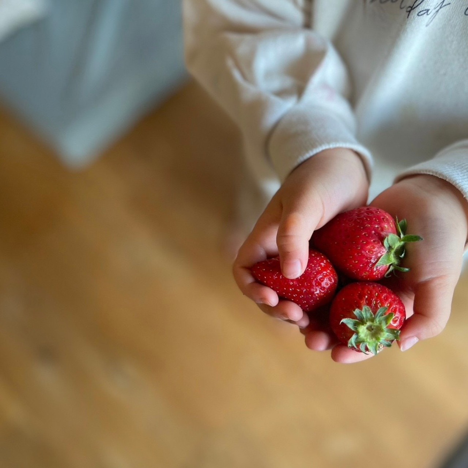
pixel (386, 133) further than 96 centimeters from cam No.
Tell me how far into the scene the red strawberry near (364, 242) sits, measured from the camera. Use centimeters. 33.5
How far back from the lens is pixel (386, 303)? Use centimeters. 33.0
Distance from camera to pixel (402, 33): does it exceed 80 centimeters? No.
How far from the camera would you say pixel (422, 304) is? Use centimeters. 33.5
